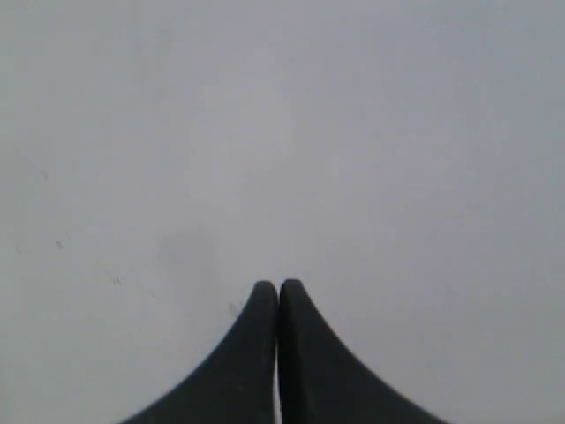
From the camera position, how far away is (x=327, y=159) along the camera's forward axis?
31.8cm

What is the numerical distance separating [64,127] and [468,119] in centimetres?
30.1

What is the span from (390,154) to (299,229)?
0.280 feet

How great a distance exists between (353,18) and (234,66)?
0.10 meters

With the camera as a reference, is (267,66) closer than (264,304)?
No

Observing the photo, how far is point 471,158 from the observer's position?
312 millimetres

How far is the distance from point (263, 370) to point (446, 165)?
0.890 ft

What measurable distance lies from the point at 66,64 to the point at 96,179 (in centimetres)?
9.6

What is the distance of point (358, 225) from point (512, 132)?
12.8 centimetres

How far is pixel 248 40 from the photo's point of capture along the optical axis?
0.34 metres

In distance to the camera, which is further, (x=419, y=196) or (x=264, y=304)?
(x=419, y=196)

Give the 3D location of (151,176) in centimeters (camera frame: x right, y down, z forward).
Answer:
(-9.7, -1.2, 32.6)

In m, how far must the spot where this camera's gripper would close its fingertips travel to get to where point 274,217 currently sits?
0.20

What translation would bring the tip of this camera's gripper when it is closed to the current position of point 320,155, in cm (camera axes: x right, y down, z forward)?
(2.9, -5.9, 19.8)

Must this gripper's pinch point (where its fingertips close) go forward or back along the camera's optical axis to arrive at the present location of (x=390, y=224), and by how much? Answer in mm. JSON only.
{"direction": "forward", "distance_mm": 189}

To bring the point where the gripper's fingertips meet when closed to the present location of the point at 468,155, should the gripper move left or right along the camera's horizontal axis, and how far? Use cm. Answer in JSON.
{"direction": "right", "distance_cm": 13.4}

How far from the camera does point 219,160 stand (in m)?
0.32

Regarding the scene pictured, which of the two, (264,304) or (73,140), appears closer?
(264,304)

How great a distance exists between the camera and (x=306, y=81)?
0.33 meters

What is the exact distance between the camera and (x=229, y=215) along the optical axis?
1.044 feet

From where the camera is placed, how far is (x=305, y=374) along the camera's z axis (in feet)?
0.24

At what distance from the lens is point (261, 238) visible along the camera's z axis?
31.5 centimetres

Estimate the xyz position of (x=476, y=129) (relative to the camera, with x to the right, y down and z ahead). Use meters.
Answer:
(0.140, -0.045, 0.314)

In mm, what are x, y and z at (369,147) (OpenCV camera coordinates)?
(64, -33, 316)

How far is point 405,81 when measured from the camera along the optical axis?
1.054 feet
